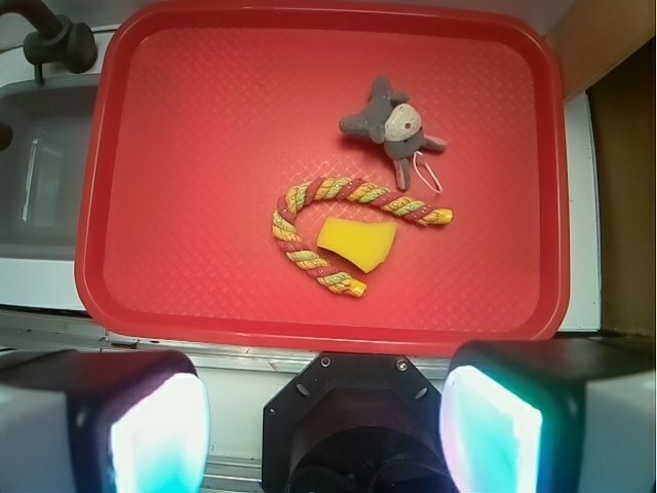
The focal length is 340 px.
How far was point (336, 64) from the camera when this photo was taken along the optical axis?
0.30 meters

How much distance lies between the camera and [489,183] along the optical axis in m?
0.29

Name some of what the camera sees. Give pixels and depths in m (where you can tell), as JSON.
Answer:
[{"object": "grey sink", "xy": [41, 175], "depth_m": 0.315}, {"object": "red tray", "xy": [204, 154], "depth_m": 0.300}, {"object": "grey plush animal", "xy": [394, 128], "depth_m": 0.270}, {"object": "yellow-pink-green rope ring", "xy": [331, 188]}, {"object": "green sponge", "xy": [355, 242], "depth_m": 0.282}]

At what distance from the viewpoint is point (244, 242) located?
0.29 m

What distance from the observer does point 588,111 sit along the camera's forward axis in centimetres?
30.2

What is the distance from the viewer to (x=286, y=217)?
0.29 meters

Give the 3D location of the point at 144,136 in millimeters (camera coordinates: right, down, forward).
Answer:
(-153, -105, 302)

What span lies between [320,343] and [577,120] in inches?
12.54

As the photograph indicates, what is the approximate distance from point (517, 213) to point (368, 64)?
18.9cm

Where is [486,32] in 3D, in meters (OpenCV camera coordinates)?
(0.160, -0.201, 0.293)

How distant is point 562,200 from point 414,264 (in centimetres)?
13.6

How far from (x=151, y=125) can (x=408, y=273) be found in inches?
10.45

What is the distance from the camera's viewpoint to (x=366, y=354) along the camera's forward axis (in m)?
0.27

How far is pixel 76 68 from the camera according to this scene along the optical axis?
31.4 centimetres

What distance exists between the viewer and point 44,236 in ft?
1.02
